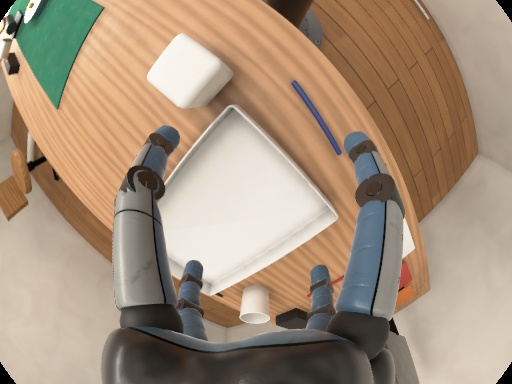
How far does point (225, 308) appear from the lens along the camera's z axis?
6.768 ft

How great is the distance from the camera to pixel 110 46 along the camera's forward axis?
0.24m

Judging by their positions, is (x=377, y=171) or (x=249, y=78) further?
(x=249, y=78)

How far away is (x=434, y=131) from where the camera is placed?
37.24 inches

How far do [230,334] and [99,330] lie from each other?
1911 mm

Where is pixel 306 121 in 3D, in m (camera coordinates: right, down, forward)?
(0.100, -0.139, 0.339)

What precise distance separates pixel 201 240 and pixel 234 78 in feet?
1.34

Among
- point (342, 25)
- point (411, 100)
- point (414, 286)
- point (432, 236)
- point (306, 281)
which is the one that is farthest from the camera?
point (432, 236)

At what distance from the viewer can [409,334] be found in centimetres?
77.9

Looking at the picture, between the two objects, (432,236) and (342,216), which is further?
(432,236)

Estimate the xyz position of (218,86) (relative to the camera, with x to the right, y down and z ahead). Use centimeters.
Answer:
(-6.3, -17.8, 27.3)

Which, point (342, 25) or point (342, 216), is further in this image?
point (342, 25)

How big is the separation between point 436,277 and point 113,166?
6.948 ft

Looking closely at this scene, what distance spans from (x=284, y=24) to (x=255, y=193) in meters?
0.36

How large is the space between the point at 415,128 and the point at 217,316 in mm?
3124

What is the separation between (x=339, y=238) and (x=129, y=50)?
2.361 ft

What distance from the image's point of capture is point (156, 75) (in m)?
0.20

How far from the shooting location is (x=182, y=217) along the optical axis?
1.477ft

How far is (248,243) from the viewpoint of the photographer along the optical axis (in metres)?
0.48

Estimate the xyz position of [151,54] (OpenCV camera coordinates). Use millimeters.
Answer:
(-220, -290, 270)

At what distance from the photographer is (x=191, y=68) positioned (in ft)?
0.65

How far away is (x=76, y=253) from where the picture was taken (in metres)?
1.45

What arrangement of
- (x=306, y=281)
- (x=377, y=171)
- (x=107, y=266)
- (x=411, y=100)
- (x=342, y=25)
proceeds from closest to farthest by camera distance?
1. (x=377, y=171)
2. (x=306, y=281)
3. (x=342, y=25)
4. (x=411, y=100)
5. (x=107, y=266)
